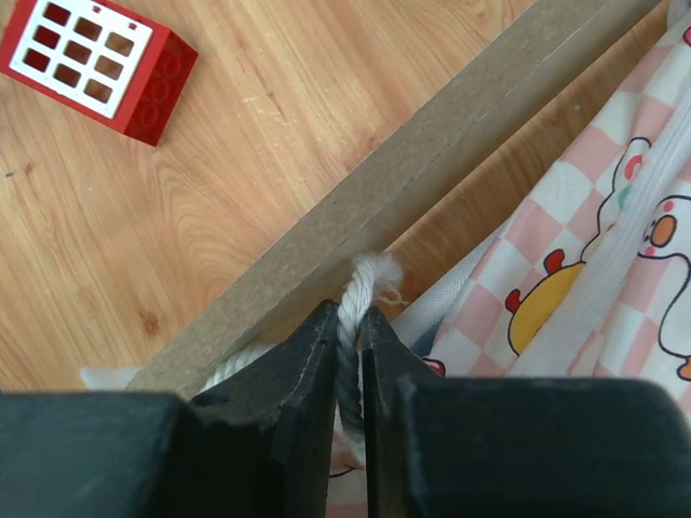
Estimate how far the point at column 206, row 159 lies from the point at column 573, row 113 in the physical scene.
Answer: 8.4 in
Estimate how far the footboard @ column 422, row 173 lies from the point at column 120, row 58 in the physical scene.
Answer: 8.7 in
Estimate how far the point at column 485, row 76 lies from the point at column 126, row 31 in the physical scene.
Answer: 9.0 in
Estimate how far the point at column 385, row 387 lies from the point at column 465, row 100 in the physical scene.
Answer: 2.8 in
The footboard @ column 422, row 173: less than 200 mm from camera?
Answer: Yes
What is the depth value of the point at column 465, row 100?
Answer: 4.4 in
